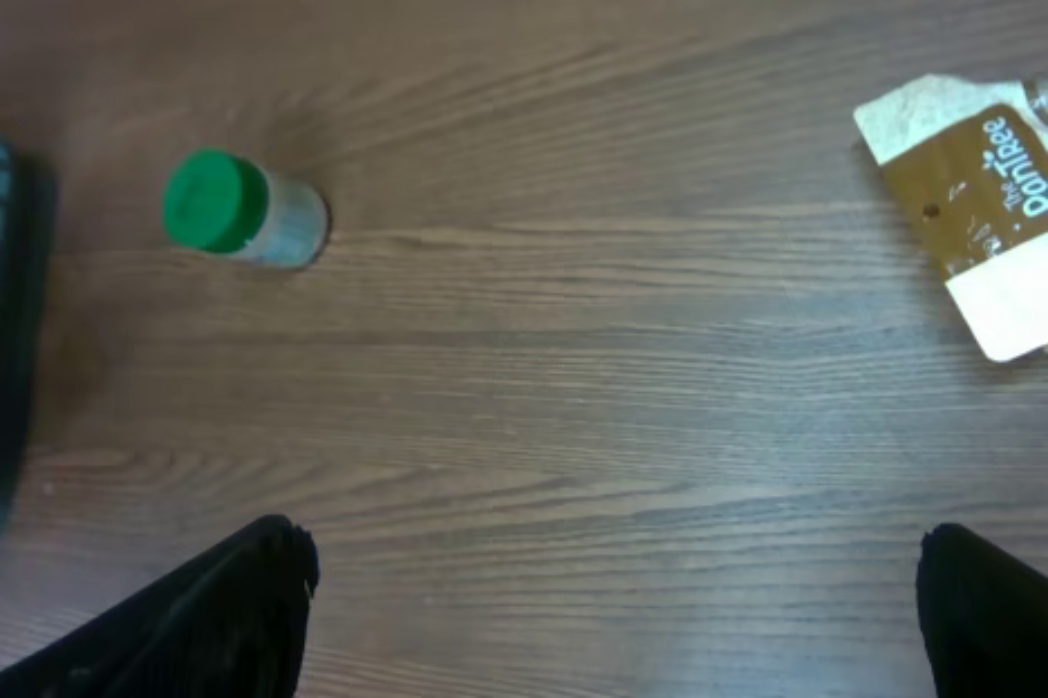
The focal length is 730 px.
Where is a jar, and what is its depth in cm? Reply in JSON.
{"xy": [245, 215], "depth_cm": 45.9}
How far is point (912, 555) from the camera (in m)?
0.379
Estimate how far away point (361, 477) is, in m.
0.491
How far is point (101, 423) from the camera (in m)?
0.574
